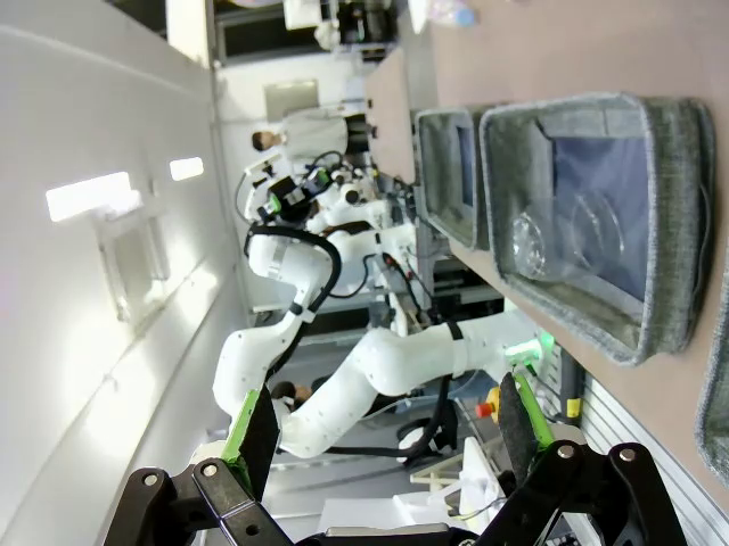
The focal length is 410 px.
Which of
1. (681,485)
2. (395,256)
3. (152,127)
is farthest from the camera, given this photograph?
(152,127)

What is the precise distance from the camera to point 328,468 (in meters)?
3.484

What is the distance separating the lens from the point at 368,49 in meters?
4.983

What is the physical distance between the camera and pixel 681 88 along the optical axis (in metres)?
0.246

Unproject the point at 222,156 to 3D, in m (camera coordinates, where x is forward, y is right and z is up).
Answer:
(5.490, -1.983, 1.744)

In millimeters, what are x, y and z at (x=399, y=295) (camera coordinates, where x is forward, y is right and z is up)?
(2322, 194, -81)

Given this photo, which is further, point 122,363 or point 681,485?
point 122,363

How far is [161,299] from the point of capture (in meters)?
3.121

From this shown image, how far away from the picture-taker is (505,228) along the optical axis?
522mm

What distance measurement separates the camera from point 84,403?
185.5 cm

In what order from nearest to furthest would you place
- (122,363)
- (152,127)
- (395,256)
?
(395,256) < (122,363) < (152,127)

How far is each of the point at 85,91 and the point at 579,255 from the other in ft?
9.630

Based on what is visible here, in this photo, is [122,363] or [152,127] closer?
[122,363]

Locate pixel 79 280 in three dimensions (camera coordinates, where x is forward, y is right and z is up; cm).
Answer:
(200.8, -162.6, 0.1)

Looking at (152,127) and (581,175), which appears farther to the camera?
(152,127)

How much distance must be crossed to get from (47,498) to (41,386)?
21.59 inches

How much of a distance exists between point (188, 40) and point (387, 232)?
16.373ft

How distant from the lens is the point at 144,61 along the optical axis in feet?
9.932

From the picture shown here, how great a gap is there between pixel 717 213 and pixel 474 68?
0.537 meters

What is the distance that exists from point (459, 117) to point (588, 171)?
0.398 m

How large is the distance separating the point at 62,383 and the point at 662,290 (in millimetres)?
2328

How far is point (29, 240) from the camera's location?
5.199 feet

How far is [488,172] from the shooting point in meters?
0.496
